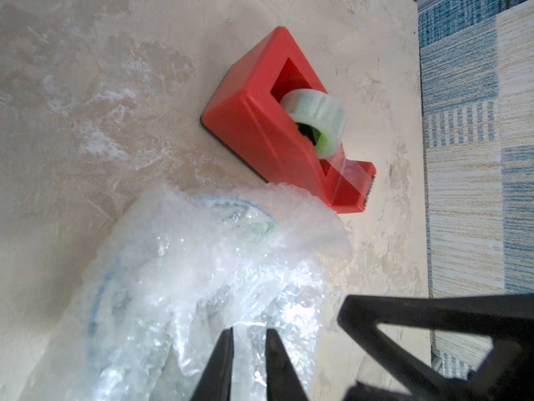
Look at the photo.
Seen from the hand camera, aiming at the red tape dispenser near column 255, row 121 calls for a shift up.
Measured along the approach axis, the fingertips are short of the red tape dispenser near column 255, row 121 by 3 inches.
